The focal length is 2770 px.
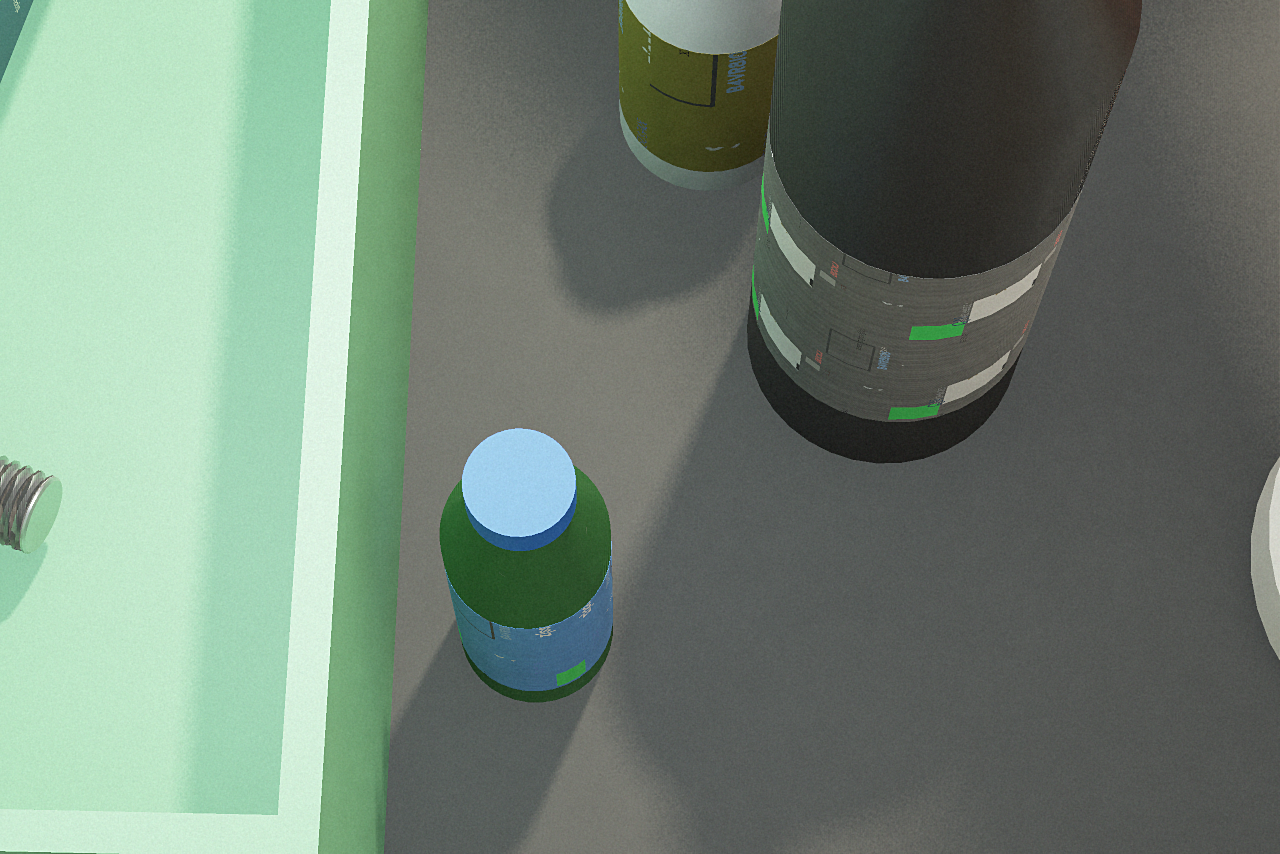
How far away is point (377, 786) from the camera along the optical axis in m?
0.820

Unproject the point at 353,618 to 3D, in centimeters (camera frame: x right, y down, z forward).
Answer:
(-7.7, 5.1, 74.3)

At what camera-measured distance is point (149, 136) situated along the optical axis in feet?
3.018

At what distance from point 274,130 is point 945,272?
280 millimetres

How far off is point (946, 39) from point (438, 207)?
0.997 ft

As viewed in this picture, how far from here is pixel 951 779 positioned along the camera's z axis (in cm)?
85.2

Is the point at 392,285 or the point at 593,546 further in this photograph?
the point at 392,285

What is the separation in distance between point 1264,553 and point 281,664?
30.5 cm

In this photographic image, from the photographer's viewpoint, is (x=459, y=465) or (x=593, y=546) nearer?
(x=593, y=546)

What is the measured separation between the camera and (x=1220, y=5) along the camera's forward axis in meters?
0.940

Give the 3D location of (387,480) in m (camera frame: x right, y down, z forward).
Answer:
(-0.076, 0.016, 0.831)

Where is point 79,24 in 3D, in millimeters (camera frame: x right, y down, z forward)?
(-189, -135, 934)

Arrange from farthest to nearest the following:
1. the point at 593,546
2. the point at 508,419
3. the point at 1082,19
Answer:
the point at 508,419 > the point at 593,546 > the point at 1082,19

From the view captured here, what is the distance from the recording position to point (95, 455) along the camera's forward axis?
0.883 metres

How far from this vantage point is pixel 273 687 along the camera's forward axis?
858 mm

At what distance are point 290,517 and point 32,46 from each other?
190mm

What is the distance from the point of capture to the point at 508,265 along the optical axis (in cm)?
90.8

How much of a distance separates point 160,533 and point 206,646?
4.0cm

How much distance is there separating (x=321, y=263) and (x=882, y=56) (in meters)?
0.163

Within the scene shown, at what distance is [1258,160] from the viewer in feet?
3.023

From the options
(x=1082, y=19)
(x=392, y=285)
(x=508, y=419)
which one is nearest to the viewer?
(x=1082, y=19)

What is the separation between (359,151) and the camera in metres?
0.735

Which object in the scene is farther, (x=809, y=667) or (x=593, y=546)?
(x=809, y=667)
